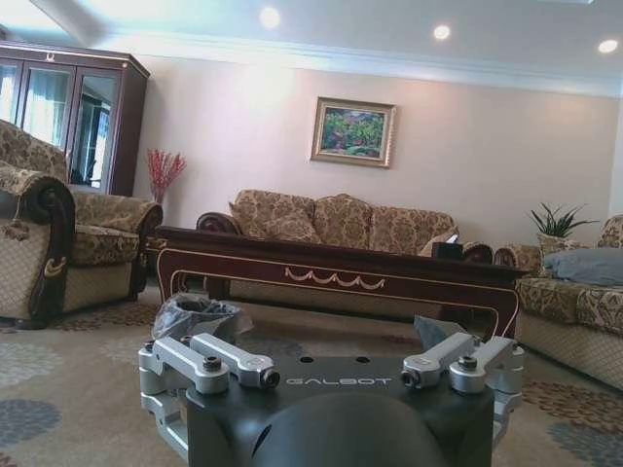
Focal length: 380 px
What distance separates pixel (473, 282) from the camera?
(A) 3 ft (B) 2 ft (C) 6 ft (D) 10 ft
C

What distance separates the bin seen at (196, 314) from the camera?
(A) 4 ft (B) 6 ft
A

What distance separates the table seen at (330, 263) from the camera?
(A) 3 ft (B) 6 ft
B

